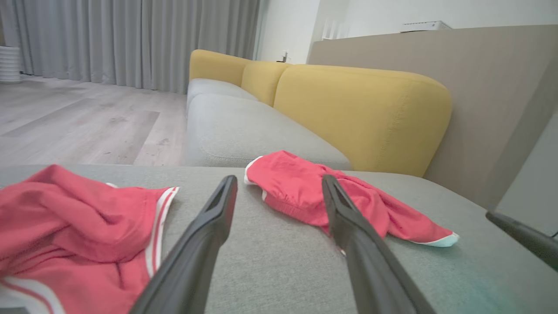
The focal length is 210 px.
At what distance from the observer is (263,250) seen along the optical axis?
0.787 ft

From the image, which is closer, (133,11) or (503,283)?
(503,283)

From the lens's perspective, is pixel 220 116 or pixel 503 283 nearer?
pixel 503 283

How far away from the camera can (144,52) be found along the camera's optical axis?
9.574ft

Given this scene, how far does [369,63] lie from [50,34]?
148.11 inches

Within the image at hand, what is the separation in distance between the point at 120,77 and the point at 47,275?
373.4 cm

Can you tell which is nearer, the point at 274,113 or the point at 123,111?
the point at 274,113

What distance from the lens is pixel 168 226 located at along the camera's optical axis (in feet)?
0.804

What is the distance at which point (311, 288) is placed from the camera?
211mm

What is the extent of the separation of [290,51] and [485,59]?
175.1 cm

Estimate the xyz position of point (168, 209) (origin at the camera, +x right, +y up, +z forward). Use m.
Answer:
(-0.142, -0.055, 0.270)

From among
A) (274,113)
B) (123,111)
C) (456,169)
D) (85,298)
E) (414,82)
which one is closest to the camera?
(85,298)

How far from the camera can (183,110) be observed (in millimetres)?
2302

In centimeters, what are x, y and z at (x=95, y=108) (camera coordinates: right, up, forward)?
(-162.6, 51.3, 181.2)

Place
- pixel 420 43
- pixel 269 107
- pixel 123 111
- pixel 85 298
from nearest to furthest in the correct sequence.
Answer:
pixel 85 298, pixel 420 43, pixel 269 107, pixel 123 111

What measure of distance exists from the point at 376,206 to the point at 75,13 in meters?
4.006

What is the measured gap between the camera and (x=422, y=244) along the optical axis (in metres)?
0.299

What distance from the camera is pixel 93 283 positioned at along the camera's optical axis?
5.33 inches

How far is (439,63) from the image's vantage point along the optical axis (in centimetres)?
84.3

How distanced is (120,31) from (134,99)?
3.941ft

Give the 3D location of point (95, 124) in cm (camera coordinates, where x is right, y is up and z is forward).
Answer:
(-131.7, 30.1, 147.4)

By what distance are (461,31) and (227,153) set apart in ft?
3.201

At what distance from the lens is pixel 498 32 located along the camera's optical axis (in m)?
0.658
